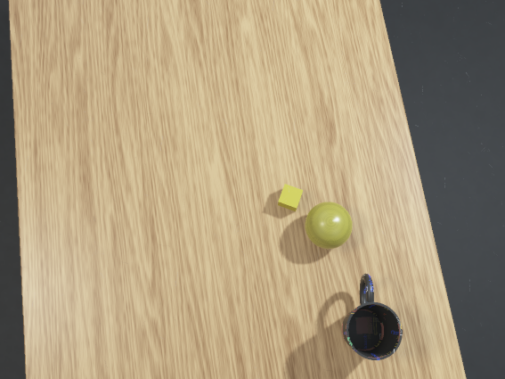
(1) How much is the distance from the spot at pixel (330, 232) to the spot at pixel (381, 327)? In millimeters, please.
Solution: 157 millimetres
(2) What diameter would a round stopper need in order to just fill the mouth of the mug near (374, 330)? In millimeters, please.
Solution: 65 millimetres
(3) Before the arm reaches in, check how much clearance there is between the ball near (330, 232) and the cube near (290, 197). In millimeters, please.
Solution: 18 millimetres
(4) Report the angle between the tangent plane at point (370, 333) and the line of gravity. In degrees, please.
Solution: 90°
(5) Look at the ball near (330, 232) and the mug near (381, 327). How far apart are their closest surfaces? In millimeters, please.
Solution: 50 millimetres
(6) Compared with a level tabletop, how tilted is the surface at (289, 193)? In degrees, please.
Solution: 0°
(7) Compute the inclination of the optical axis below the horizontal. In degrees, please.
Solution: 77°
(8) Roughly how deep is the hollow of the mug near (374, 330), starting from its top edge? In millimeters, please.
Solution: 90 millimetres
